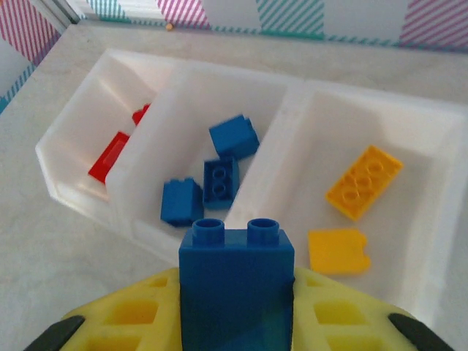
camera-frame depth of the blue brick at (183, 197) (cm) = 27.4
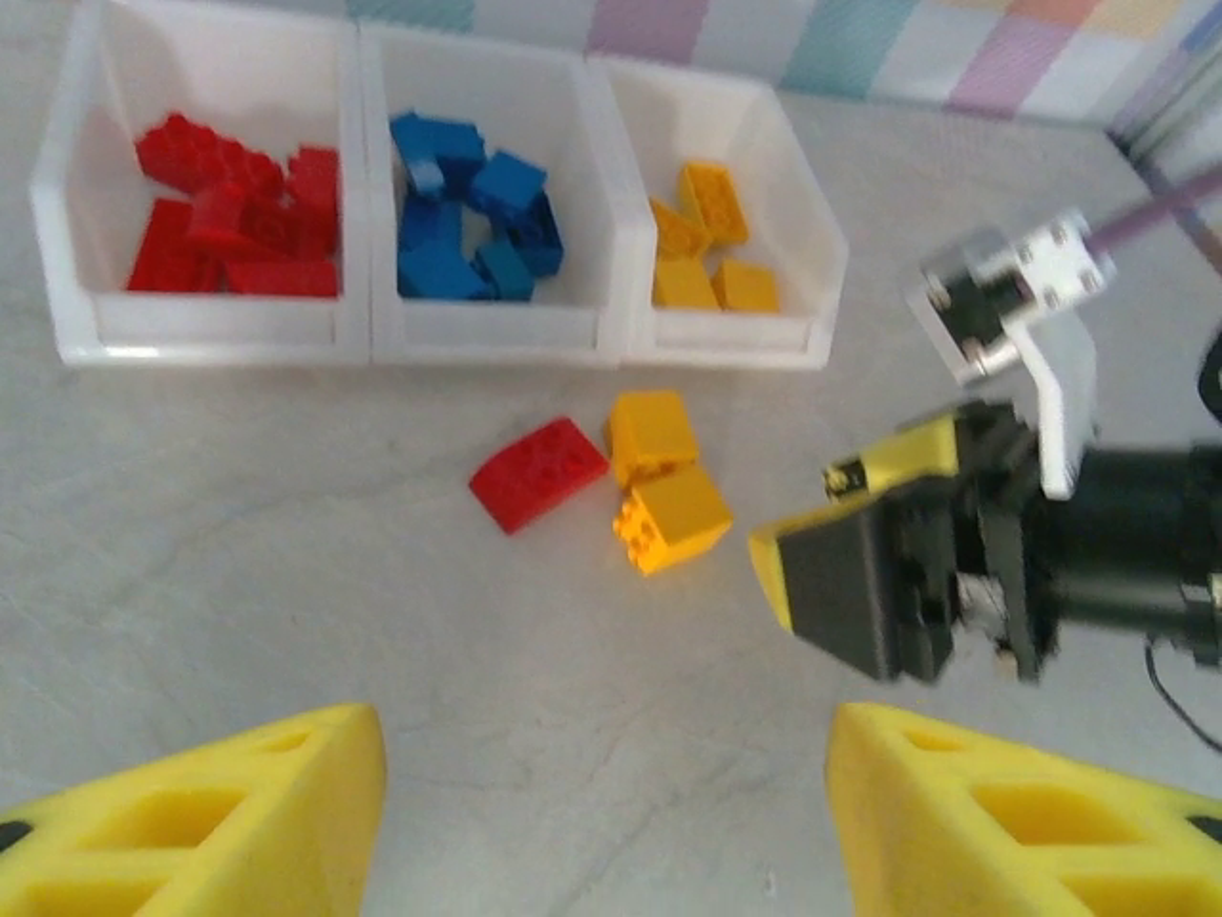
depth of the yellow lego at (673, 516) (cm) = 33.3
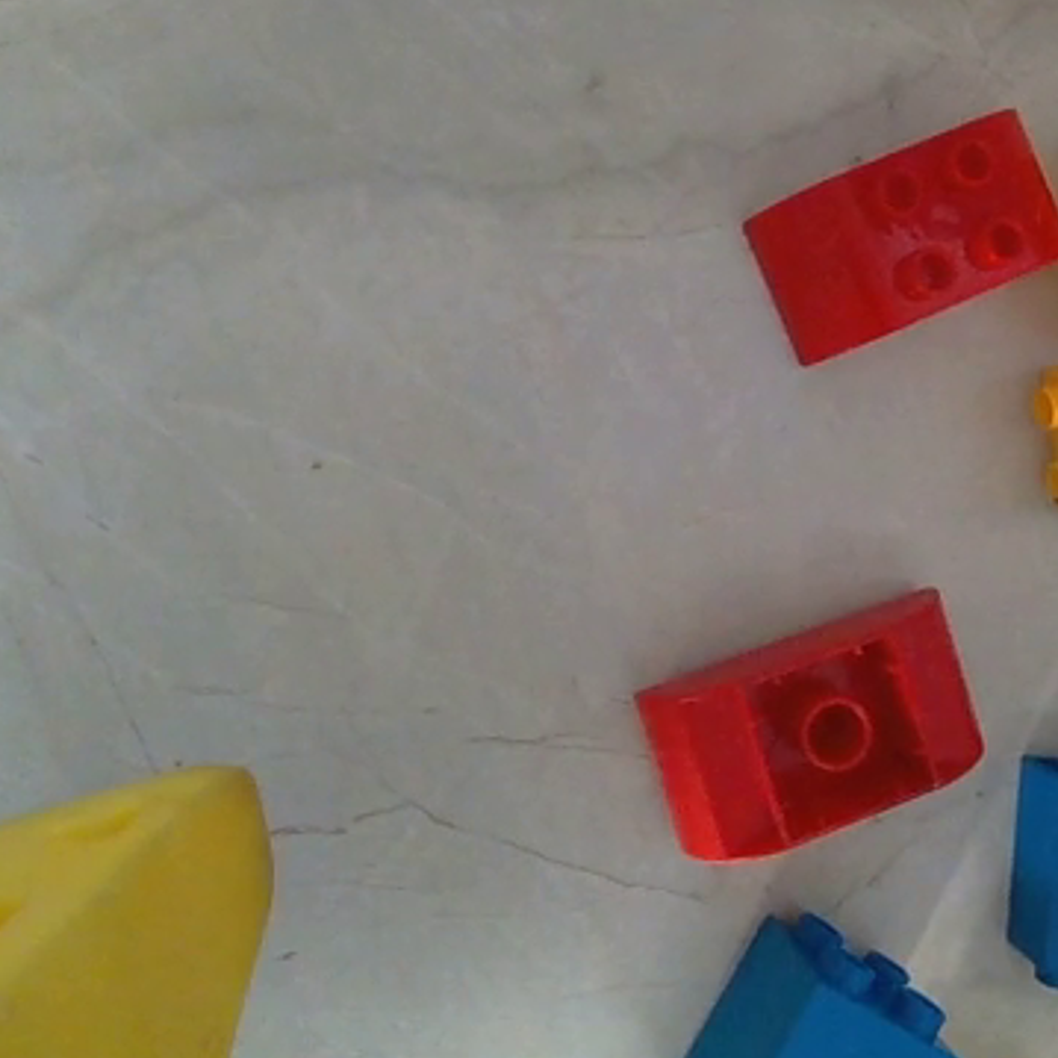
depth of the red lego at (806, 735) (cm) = 20.9
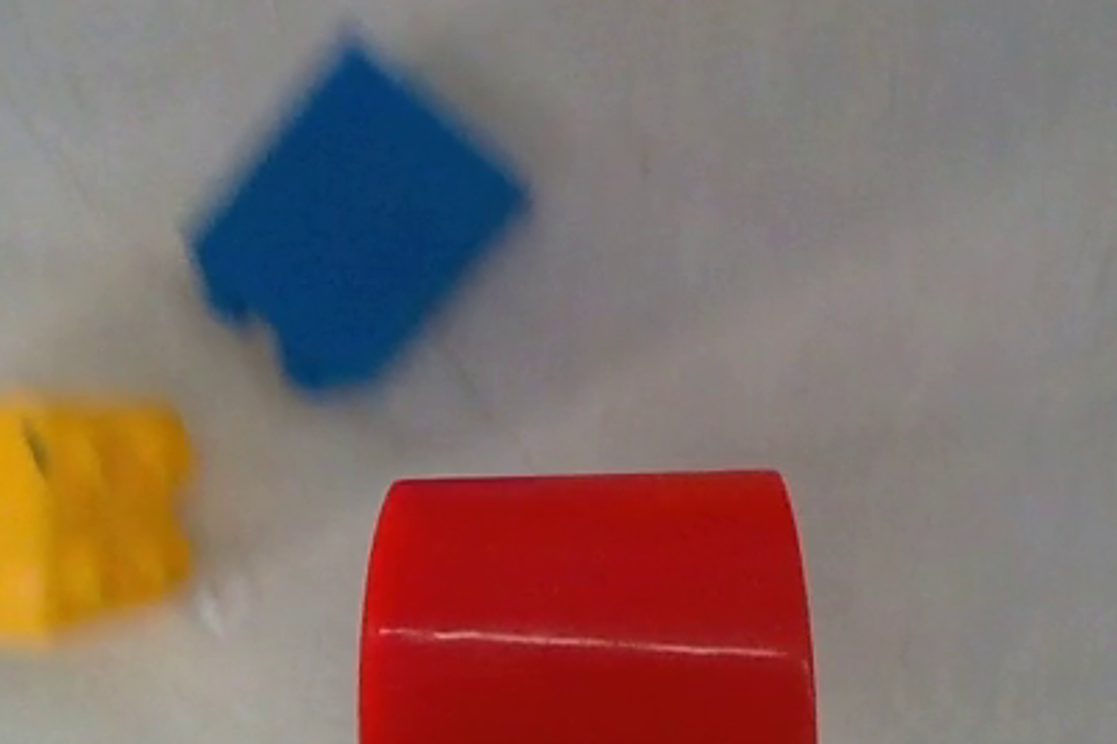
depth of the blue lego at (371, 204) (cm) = 14.7
